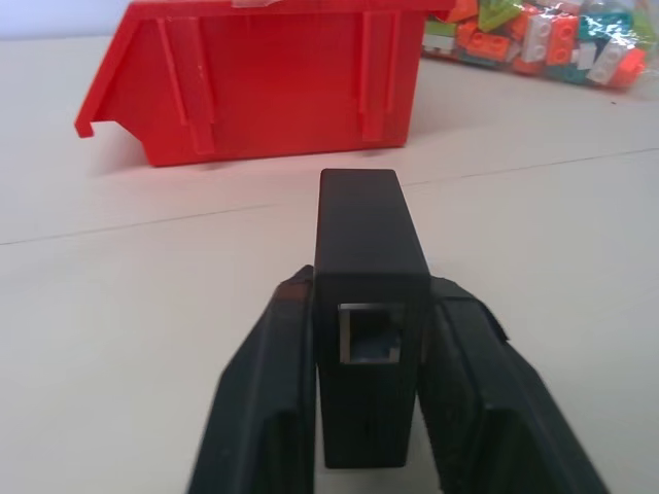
> Locate a black box and estimate the distance from the camera (mm). Not visible? Then just say "skip".
(369, 300), 72 mm
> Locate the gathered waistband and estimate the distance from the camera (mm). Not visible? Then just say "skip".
skip
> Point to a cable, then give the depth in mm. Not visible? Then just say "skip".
skip
